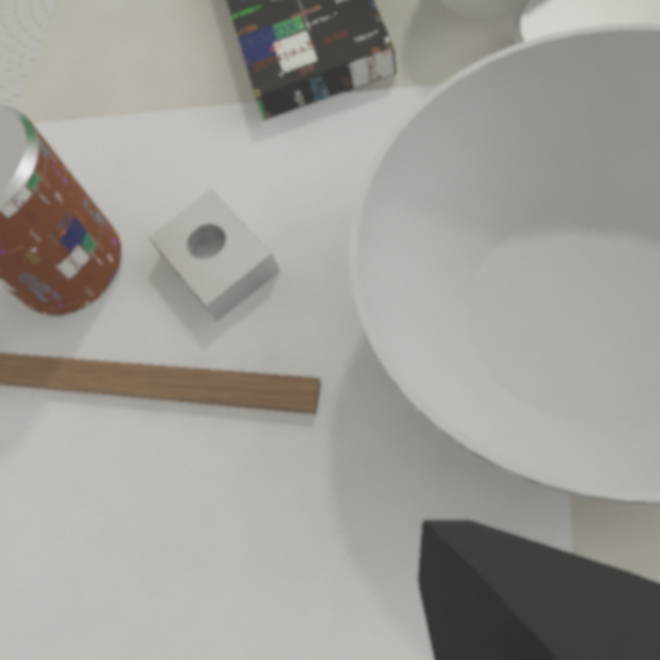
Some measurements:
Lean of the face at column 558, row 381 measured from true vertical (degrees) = 90
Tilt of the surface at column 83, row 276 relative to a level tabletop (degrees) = 90
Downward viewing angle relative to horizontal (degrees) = 64
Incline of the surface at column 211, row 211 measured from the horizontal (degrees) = 0
